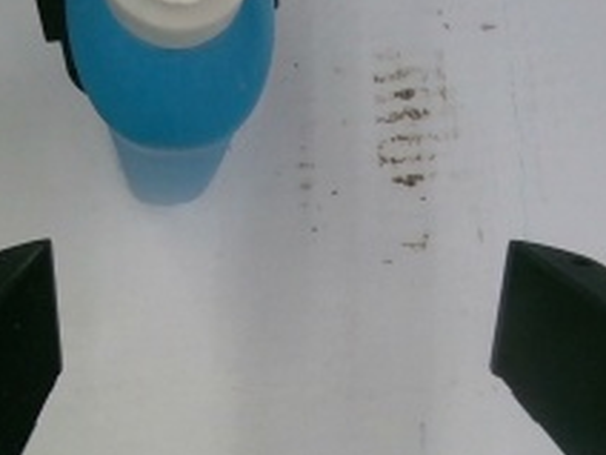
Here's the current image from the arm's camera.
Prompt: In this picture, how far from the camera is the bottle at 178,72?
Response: Looks like 14.3 centimeters.

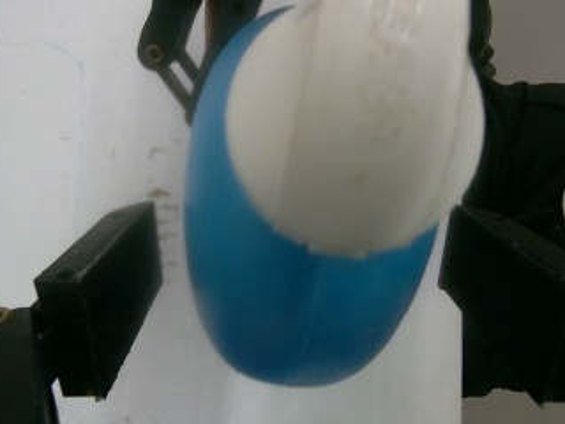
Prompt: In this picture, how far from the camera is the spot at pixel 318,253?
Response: Looks like 9.3 centimeters.

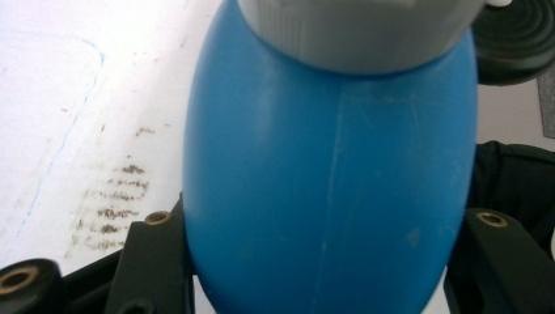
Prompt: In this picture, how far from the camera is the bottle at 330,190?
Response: Looks like 5.7 centimeters.

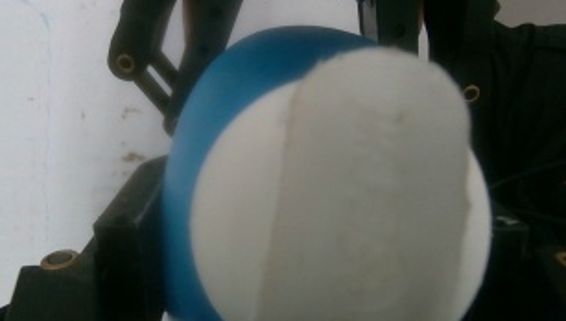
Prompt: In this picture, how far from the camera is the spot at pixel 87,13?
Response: Looks like 28.0 centimeters.

